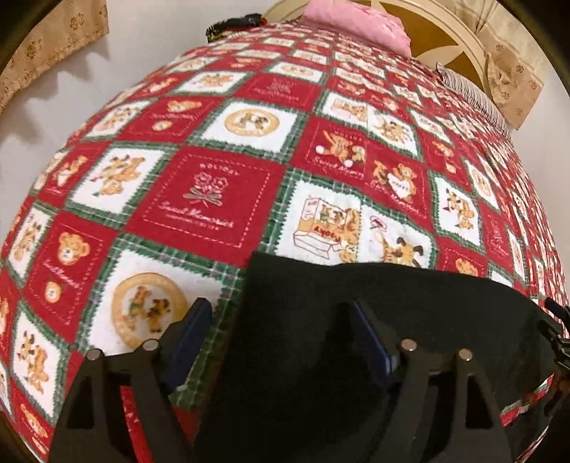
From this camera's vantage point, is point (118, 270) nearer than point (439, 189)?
Yes

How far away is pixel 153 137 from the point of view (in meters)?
0.174

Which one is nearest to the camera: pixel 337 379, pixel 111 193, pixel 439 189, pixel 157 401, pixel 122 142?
pixel 157 401

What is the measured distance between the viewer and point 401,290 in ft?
0.425

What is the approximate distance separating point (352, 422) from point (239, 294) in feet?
0.339

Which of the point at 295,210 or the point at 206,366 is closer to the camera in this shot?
the point at 206,366

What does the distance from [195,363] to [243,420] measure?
0.042 metres

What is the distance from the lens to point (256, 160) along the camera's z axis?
0.569ft

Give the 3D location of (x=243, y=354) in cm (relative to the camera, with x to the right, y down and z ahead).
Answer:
(-1.9, 5.9, 10.5)

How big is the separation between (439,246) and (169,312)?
0.728 feet

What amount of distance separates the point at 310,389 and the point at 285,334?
34 millimetres

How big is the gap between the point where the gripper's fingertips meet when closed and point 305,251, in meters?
0.037

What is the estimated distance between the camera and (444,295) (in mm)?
130

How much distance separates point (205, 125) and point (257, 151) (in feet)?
0.218

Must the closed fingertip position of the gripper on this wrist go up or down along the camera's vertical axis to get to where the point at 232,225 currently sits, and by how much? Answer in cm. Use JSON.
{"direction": "up", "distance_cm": 4.7}

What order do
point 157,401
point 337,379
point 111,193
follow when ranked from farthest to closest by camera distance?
point 111,193 > point 337,379 > point 157,401

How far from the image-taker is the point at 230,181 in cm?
16.0

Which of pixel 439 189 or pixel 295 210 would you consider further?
pixel 439 189

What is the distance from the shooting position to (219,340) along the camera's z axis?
0.113 meters

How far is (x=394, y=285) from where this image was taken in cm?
13.1

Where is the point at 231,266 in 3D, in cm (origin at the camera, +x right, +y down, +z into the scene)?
(-2.9, 1.5, 13.2)

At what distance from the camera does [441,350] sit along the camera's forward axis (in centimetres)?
11.0

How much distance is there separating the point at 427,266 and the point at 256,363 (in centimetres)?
15.2

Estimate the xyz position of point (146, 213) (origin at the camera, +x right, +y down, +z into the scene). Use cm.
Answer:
(-9.7, -2.2, 13.8)

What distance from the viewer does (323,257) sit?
145 mm

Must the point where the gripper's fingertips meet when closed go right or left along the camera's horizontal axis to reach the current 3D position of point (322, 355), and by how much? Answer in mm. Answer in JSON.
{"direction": "right", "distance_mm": 24}

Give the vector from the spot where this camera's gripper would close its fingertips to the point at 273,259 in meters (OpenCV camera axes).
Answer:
(-0.003, -0.025, 0.000)
